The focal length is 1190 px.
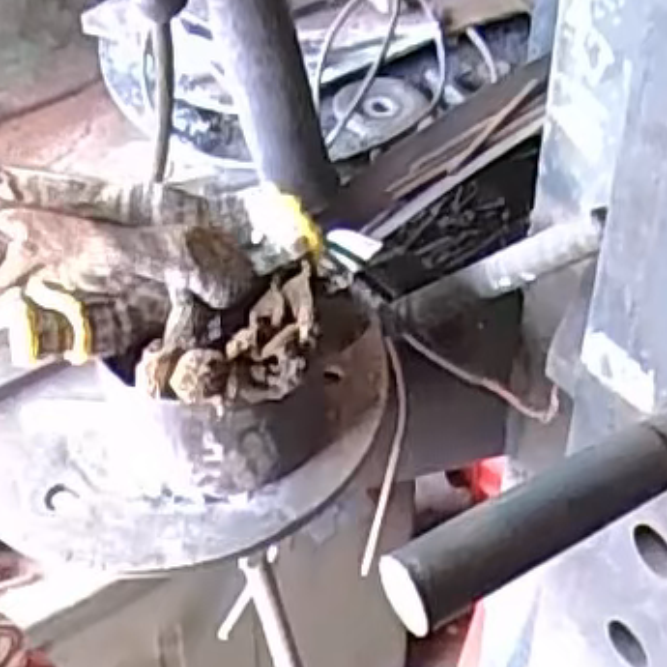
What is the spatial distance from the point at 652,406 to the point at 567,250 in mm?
84

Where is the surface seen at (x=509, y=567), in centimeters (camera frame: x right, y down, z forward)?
(7.3, 9.6, 49.7)

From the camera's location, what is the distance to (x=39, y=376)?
66.8 cm

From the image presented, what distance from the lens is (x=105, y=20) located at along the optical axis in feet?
3.31

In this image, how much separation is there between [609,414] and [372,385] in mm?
135

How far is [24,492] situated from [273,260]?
0.18 m

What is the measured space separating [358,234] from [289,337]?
0.24m

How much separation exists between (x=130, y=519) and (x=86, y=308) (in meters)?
0.12

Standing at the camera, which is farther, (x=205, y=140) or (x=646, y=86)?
(x=205, y=140)

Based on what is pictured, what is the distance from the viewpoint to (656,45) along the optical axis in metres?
0.47

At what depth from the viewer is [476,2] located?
1.00 meters

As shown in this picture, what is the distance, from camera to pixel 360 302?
589 mm

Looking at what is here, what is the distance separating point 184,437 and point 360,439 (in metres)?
0.10

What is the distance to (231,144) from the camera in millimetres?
912

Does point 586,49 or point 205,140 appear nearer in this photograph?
point 586,49

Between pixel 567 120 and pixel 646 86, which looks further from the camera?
pixel 567 120

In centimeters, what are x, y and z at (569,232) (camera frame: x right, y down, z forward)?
(11.3, -4.8, 56.3)

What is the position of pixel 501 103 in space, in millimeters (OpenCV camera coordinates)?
(119, -163, 833)

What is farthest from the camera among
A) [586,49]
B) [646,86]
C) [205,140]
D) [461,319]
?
[205,140]

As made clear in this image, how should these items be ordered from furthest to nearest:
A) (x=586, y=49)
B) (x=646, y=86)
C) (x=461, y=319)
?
1. (x=461, y=319)
2. (x=586, y=49)
3. (x=646, y=86)

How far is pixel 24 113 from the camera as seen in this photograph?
2.31m

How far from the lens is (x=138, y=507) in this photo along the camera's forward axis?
0.61 metres

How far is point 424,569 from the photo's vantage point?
48.7cm
